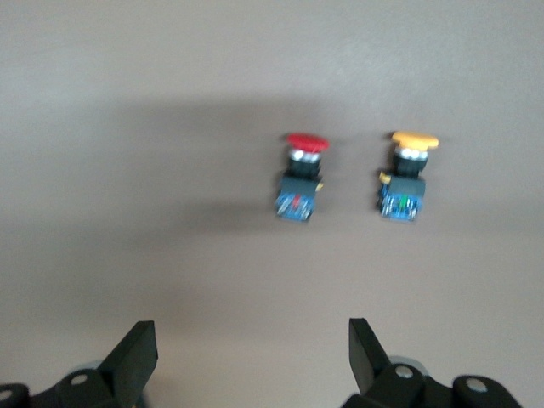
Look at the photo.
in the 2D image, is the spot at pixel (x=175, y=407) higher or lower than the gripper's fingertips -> The spot at pixel (x=175, y=407) is lower in the 2D image.
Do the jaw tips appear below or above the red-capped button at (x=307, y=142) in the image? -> The jaw tips appear below the red-capped button at (x=307, y=142) in the image.
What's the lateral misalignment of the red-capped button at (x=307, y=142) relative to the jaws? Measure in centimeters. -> About 4.1 cm to the right, I think.
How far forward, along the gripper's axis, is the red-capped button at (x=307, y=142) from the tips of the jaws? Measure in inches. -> Approximately 5.4 in.
